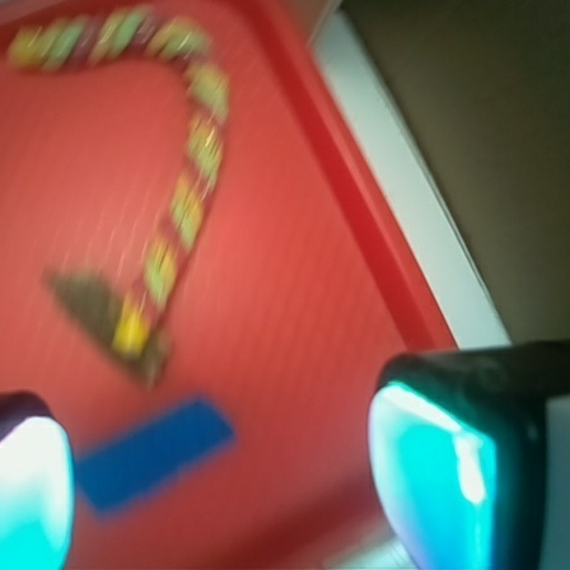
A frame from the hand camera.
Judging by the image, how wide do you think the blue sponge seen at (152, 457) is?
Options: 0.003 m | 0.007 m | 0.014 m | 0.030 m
0.030 m
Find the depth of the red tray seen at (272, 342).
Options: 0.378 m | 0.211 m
0.211 m
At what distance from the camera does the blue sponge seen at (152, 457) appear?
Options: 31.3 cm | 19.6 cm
19.6 cm
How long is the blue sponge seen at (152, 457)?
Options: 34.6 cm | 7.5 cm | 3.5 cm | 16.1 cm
7.5 cm
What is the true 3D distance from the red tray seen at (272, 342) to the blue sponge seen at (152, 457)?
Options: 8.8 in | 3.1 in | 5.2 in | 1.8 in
3.1 in
